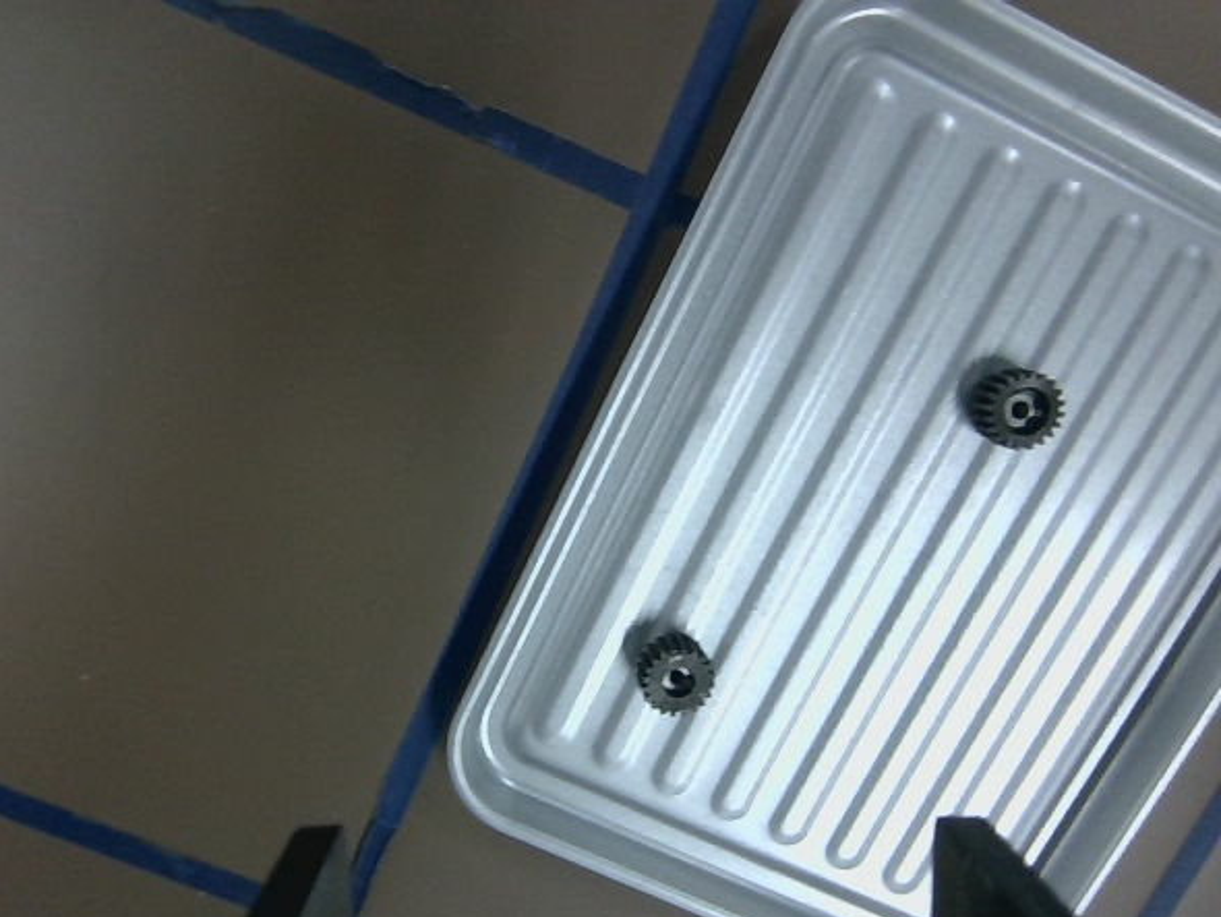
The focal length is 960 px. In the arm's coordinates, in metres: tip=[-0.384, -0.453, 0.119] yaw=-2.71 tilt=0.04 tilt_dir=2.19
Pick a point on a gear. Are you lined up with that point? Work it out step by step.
Gear: pixel (675, 673)
Where the gripper would land: (601, 629)
Gap right in the image ≈ 0.022 m
Gap up in the image ≈ -0.012 m
Image right, in the arm's axes = (cos(yaw), sin(yaw)) = (cos(-2.71), sin(-2.71)) = (-0.908, -0.418)
Image up, in the arm's axes = (-sin(yaw), cos(yaw)) = (0.418, -0.908)
Move = gap right × image right + gap up × image up = 0.022 × (-0.908, -0.418) + (-0.012) × (0.418, -0.908) = (-0.025, 0.002) m
Goal = tip + move = (-0.384, -0.453) + (-0.025, 0.002) = (-0.409, -0.451) m
Distance to move = √((-0.025)² + 0.002²) = 0.025 m
Lined up (within 0.02 m)? 0.025 ≥ 0.02, so no
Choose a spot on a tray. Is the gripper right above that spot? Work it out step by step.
Tray: pixel (953, 622)
Where the gripper would land: (601, 629)
Gap right in the image ≈ 0.104 m
Gap up in the image ≈ -0.001 m
Image right, in the arm's axes = (cos(yaw), sin(yaw)) = (cos(-2.71), sin(-2.71)) = (-0.908, -0.418)
Image up, in the arm's axes = (-sin(yaw), cos(yaw)) = (0.418, -0.908)
Move = gap right × image right + gap up × image up = 0.104 × (-0.908, -0.418) + (-0.001) × (0.418, -0.908) = (-0.095, -0.043) m
Goal = tip + move = (-0.384, -0.453) + (-0.095, -0.043) = (-0.479, -0.496) m
Distance to move = √((-0.095)² + (-0.043)²) = 0.104 m
Lined up (within 0.02 m)? 0.104 ≥ 0.02, so no
